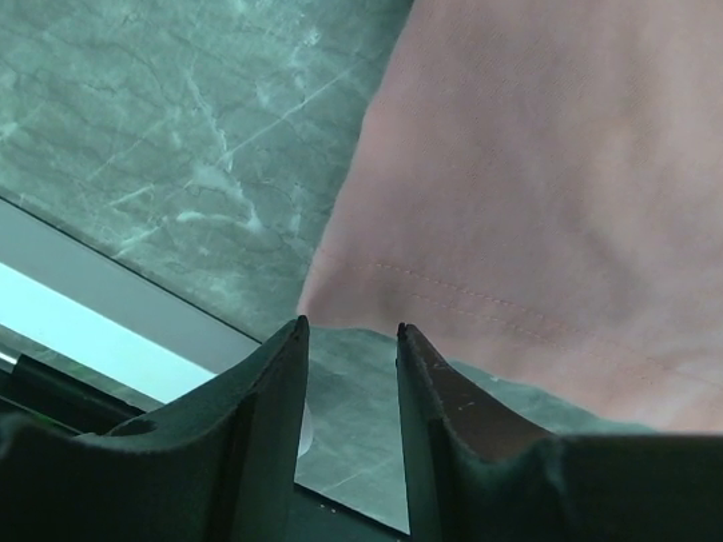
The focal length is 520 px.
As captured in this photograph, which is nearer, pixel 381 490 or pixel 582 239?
pixel 582 239

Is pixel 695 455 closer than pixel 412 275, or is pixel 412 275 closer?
pixel 695 455

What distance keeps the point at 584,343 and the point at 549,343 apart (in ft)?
0.034

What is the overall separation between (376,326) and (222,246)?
5.3 centimetres

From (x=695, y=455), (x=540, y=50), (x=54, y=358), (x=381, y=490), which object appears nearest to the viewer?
(x=695, y=455)

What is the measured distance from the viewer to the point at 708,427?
0.578 feet

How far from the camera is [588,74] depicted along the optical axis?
10.8 centimetres

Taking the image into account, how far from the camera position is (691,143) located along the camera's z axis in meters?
0.114

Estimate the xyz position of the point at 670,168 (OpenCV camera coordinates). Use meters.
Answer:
(0.071, -0.024, 0.118)

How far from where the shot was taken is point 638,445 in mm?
33

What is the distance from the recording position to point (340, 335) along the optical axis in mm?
171

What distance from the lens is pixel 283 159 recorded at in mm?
131

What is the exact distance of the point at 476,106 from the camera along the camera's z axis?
0.115 meters

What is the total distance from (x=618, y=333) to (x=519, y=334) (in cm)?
2.9

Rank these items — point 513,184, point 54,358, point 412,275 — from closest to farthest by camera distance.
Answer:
point 513,184 < point 412,275 < point 54,358

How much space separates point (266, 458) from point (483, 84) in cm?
8.9

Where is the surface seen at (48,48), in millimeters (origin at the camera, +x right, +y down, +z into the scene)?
(-72, -51, 121)

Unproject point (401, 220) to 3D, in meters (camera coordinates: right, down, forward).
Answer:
(0.011, -0.013, 0.138)

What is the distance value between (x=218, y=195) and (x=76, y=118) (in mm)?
39

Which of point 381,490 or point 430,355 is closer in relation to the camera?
point 430,355

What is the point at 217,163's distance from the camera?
0.135 metres

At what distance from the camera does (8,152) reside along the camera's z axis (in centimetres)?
14.2

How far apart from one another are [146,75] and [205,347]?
81mm
